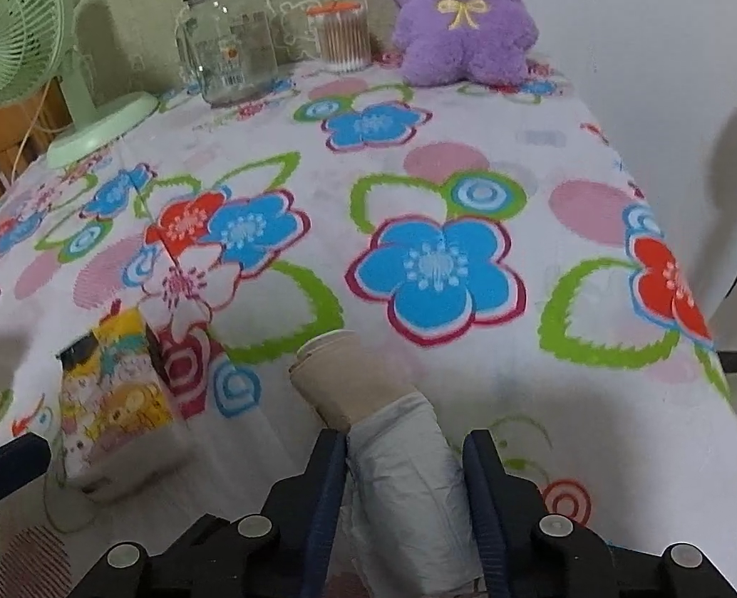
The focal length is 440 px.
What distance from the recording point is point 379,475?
0.108m

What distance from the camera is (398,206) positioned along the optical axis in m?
0.236

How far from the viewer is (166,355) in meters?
0.185

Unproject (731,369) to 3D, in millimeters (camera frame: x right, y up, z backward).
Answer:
(931, -165, -835)

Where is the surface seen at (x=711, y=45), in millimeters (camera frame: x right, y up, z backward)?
(435, 349, -370)

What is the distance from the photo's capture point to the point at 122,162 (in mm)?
373

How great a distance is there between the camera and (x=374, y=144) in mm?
295

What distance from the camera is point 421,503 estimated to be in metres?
0.102

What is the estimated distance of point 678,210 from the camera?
0.562 meters

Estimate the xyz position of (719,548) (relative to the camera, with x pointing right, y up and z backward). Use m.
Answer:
(0.114, -0.080, -0.092)

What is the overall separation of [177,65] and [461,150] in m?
0.477

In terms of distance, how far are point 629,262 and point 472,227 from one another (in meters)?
0.081

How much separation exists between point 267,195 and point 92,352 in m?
0.146

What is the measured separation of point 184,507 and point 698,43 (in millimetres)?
683

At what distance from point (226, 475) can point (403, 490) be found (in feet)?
0.235

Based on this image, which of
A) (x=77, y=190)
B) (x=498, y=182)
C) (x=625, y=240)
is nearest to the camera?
(x=625, y=240)

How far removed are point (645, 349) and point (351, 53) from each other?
0.420 meters

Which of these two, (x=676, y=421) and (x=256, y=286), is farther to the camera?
(x=256, y=286)

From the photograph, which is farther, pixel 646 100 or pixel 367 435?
pixel 646 100

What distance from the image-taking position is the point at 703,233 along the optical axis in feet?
1.892

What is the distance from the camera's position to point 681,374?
0.140m

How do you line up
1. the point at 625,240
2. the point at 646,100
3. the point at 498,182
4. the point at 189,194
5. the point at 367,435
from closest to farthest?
1. the point at 367,435
2. the point at 625,240
3. the point at 498,182
4. the point at 189,194
5. the point at 646,100

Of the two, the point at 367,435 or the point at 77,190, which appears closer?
the point at 367,435
